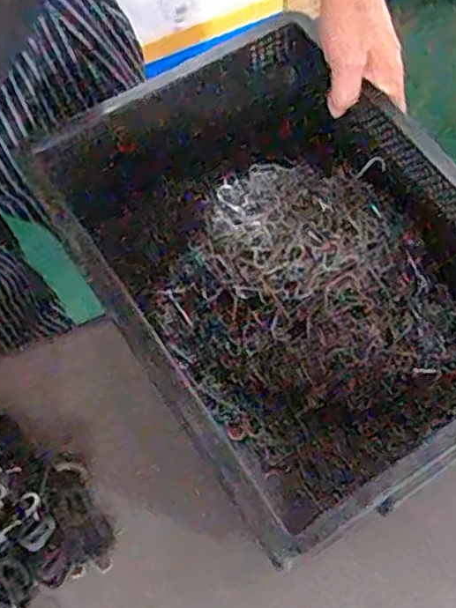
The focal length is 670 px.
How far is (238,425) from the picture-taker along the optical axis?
1.604ft

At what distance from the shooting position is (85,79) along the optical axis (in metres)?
0.542

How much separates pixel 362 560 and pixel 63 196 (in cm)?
34.8

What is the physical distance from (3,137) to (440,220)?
328 mm

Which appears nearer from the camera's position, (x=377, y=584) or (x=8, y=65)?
(x=377, y=584)

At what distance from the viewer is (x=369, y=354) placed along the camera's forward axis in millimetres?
451

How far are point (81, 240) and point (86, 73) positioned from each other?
0.131 metres

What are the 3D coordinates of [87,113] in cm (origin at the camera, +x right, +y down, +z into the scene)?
(-10.5, -14.2, 52.6)

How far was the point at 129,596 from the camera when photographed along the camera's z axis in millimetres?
454

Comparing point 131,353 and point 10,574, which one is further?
point 131,353

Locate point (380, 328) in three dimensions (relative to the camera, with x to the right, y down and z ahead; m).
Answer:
(0.105, 0.017, 0.459)

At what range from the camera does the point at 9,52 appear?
1.688ft

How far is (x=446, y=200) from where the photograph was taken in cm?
46.0

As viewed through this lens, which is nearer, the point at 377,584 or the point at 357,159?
the point at 377,584

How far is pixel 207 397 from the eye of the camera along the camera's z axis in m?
0.498

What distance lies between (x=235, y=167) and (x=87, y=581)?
0.319m

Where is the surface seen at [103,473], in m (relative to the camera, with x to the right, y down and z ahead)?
(-0.090, 0.124, 0.488)

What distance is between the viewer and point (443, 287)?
46.9 centimetres

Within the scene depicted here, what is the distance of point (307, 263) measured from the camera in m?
0.463

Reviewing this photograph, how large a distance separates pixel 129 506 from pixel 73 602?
72 millimetres

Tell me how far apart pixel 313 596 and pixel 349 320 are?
7.58 inches
